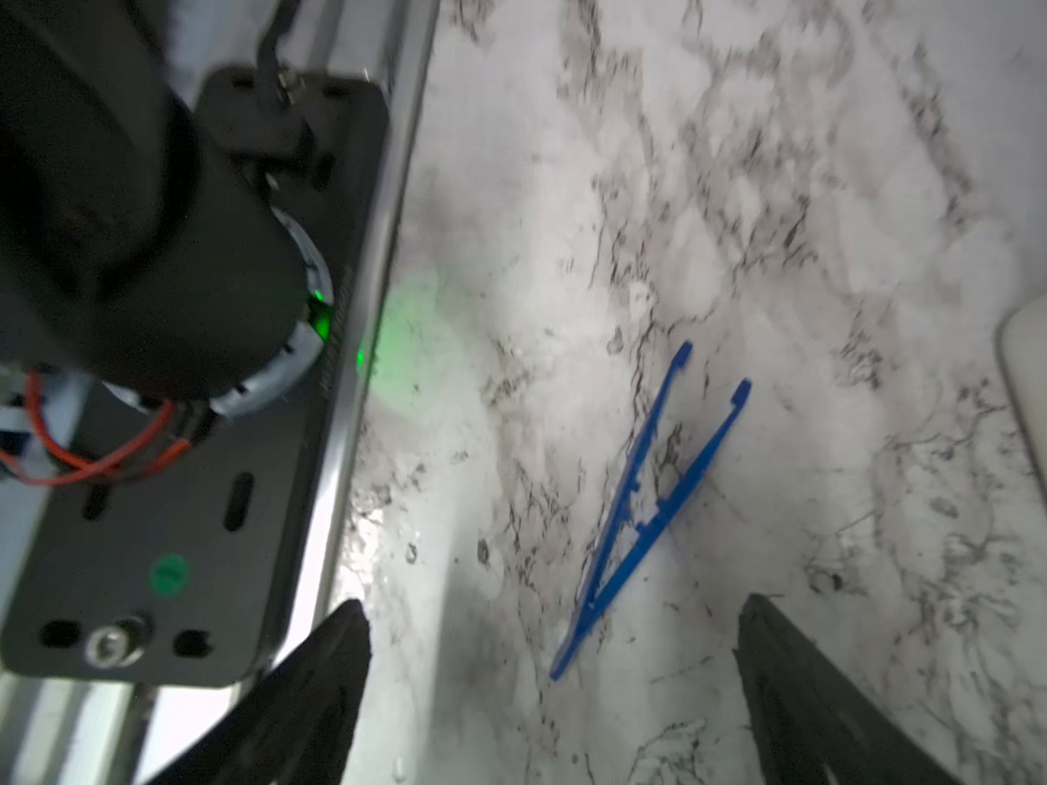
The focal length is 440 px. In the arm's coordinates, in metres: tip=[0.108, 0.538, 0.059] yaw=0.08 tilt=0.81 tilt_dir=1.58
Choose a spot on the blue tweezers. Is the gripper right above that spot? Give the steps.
Blue tweezers: pixel (597, 595)
Going straight down, the gripper lands at: (533, 602)
Gap right in the image ≈ 0.019 m
Gap up in the image ≈ 0.001 m
Image right, in the arm's axes = (cos(yaw), sin(yaw)) = (cos(0.08), sin(0.08)) = (0.997, 0.080)
Image up, in the arm's axes = (-sin(yaw), cos(yaw)) = (-0.080, 0.997)
Move = gap right × image right + gap up × image up = 0.019 × (0.997, 0.080) + 0.001 × (-0.080, 0.997) = (0.019, 0.003) m
New position = tip + move = (0.108, 0.538) + (0.019, 0.003) = (0.127, 0.541) m
Length of the move = √(0.019² + 0.003²) = 0.019 m
Lined up (within 0.02 m)? 0.019 < 0.02, so yes
